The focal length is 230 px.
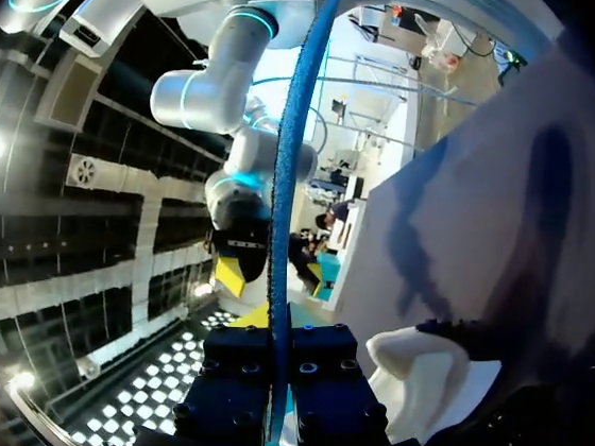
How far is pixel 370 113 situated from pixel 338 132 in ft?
2.327

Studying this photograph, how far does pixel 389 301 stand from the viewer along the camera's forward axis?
0.416 m

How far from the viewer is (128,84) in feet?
8.346

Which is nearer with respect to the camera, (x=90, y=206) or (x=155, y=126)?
(x=90, y=206)

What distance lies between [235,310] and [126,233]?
4611 millimetres

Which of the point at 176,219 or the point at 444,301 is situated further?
the point at 176,219

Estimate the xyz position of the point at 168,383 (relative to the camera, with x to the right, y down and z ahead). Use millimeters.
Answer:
(-3586, 4707, 4426)

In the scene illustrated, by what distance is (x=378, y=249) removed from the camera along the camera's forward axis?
61.0 cm

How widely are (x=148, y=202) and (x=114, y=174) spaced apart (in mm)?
1232

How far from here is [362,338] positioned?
1.580 ft

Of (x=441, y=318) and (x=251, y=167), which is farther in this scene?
(x=251, y=167)

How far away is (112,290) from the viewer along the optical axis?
3.510 meters

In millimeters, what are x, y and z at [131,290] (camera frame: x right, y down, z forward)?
(-3935, 1662, 4126)

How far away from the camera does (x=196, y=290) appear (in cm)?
692.8

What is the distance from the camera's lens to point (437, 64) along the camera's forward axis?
1.437 metres

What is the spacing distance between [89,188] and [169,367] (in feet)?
17.848

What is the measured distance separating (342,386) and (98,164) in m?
4.496

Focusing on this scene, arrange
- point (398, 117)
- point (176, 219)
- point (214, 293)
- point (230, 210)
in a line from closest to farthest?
point (230, 210), point (398, 117), point (176, 219), point (214, 293)

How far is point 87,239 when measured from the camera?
2838mm

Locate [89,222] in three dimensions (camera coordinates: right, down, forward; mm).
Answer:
(-3838, 20, 2845)

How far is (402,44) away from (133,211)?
5612mm

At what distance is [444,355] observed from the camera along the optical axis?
0.393ft

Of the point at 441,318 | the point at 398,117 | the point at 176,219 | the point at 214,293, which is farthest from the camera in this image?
the point at 214,293
